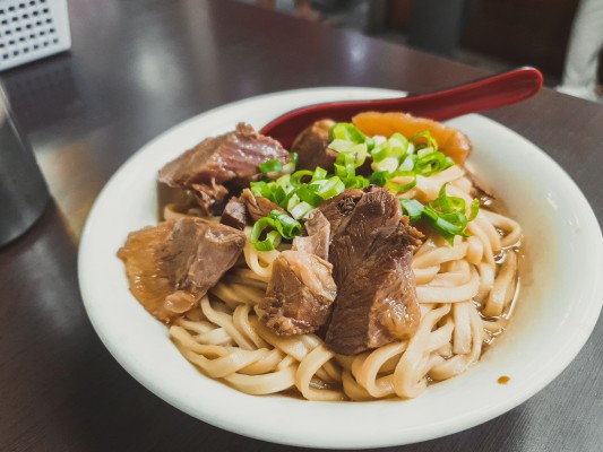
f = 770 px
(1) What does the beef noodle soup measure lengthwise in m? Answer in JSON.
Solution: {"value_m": 0.156}
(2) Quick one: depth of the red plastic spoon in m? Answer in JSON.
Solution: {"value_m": 0.361}
